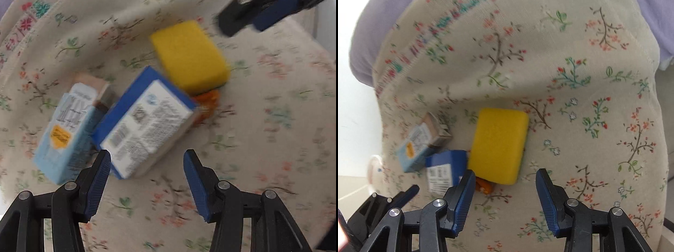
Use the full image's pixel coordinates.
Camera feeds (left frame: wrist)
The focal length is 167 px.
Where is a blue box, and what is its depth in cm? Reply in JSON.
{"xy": [147, 126], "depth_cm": 12.5}
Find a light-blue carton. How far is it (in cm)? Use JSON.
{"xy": [69, 128], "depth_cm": 15.1}
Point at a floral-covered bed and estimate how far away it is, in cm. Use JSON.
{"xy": [288, 118], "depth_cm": 13.6}
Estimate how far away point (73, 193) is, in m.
0.068
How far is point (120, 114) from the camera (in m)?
0.141
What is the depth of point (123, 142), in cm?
13.5
